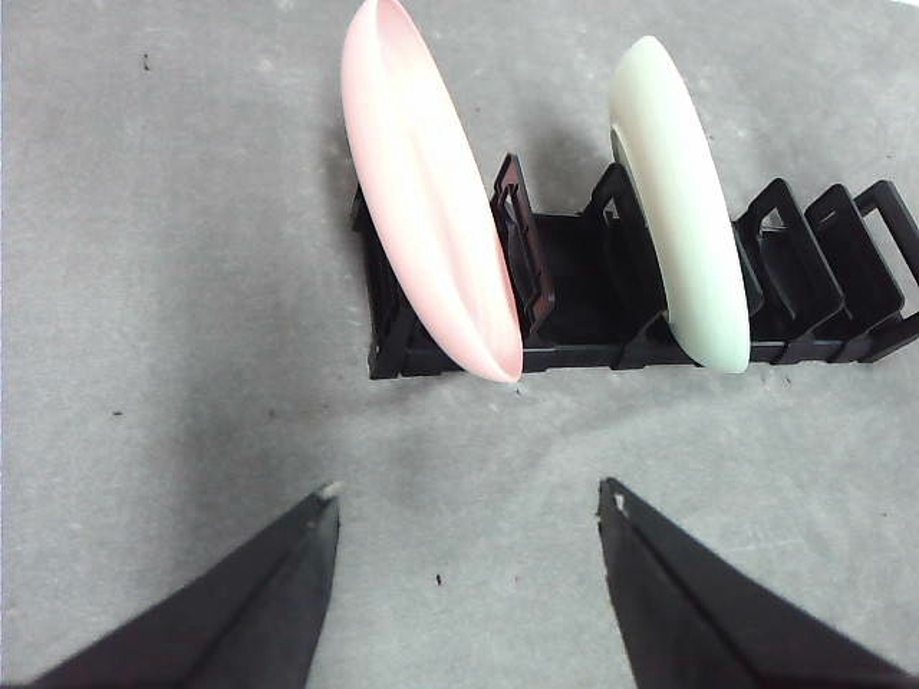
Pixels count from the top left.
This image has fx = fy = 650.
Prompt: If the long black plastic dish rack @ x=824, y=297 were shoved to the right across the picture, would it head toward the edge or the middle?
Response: the edge

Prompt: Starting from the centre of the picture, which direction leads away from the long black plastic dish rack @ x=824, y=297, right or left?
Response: left

